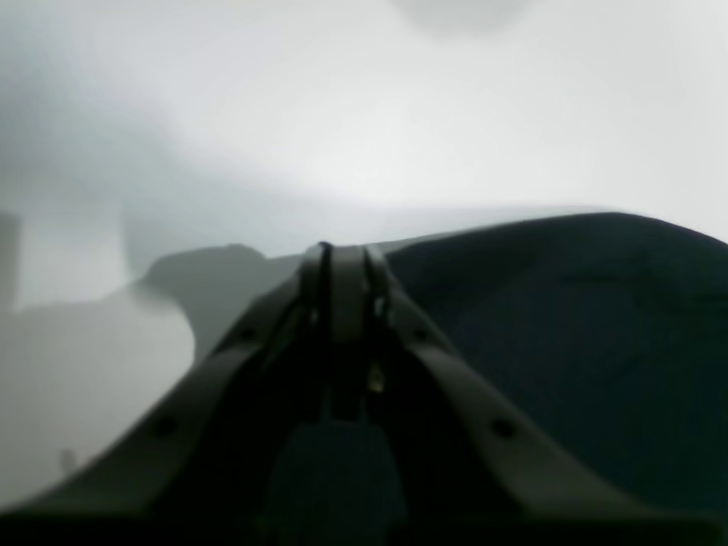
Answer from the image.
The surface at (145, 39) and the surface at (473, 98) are 5.3 in apart.
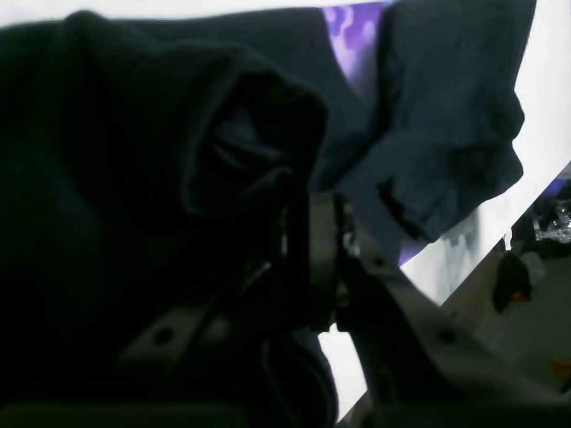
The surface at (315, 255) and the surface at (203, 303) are 1.3 in apart.
